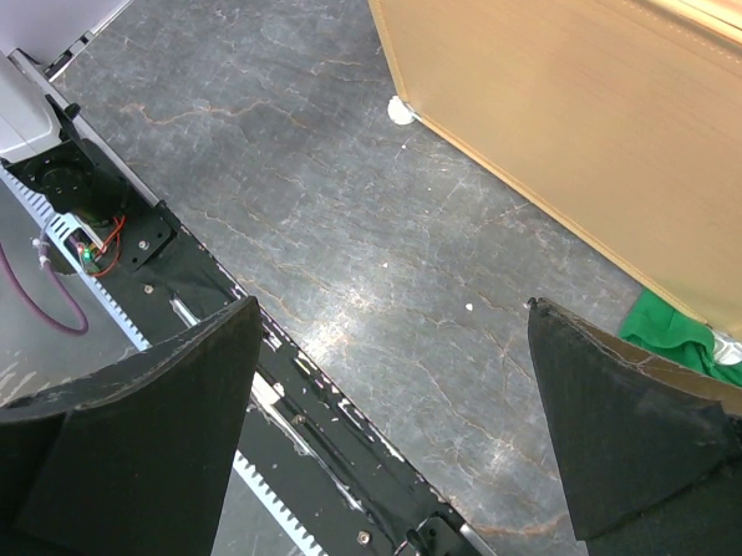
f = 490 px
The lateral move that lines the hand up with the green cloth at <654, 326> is 9.3 inches right.
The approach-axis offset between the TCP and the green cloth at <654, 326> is 5.9 inches.
